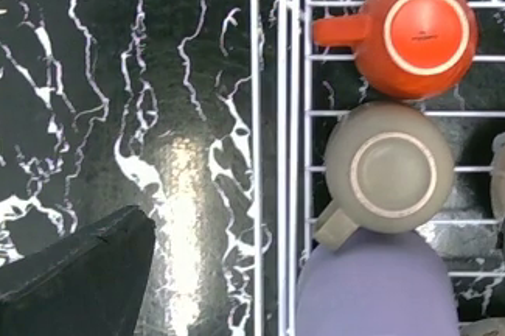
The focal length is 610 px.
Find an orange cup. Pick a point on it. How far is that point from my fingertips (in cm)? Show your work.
Where the fingertips would meet: pixel (330, 221), depth ≈ 14.9 cm
Orange cup: pixel (417, 39), depth ≈ 27.3 cm
Forward = object depth − fingertip depth = 27.3 − 14.9 = 12.4 cm
Right of the fingertips ≈ 3.8 cm
Down from the fingertips ≈ -6.6 cm
Total distance = √(forward² + right² + down²) = √(12.4² + 3.8² + (-6.6)²) = 14.6 cm
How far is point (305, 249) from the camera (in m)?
0.354
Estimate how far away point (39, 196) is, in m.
0.352
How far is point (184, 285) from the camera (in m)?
0.355
